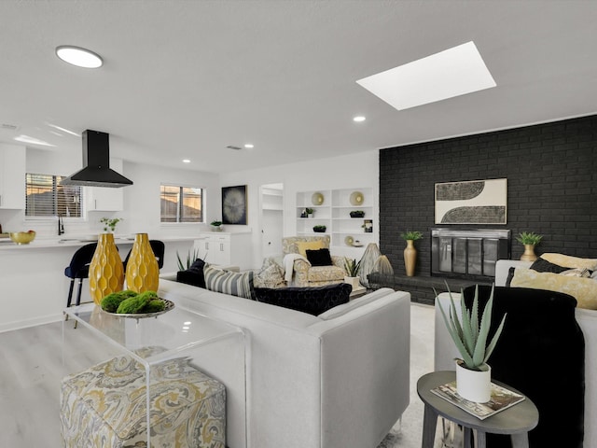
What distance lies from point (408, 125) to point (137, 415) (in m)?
3.85

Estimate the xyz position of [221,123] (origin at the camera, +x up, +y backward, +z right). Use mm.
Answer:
(1180, -3762, -905)

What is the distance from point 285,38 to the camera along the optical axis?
6.54 feet

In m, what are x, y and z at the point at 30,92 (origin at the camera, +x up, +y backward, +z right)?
(1.15, -2.80, -2.35)

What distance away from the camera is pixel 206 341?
1317 millimetres

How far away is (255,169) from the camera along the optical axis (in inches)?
284

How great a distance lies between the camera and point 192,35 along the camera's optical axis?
1.96 m

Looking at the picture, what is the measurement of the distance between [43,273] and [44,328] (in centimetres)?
62

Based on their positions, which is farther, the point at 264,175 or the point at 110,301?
the point at 264,175

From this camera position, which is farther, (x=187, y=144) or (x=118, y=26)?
(x=187, y=144)

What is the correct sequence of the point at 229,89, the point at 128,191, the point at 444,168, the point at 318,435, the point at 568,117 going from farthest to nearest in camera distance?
the point at 128,191 > the point at 444,168 > the point at 568,117 > the point at 229,89 > the point at 318,435

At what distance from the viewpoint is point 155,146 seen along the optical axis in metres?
4.86

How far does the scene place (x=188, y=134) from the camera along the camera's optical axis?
4.25 meters

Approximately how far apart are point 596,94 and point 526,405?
3.27m

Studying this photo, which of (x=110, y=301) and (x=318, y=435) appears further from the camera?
(x=110, y=301)

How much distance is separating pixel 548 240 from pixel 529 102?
1.71 m

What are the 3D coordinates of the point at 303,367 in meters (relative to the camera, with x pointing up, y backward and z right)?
(-0.54, -1.20, 0.02)

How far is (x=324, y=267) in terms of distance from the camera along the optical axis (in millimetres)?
4859

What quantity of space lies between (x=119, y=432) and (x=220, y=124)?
10.7 feet

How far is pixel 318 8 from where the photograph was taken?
171 centimetres

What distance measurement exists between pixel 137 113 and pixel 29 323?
267 cm

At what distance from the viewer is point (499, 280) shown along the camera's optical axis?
326 cm

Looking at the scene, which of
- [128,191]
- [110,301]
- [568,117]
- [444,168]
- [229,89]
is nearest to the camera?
[110,301]
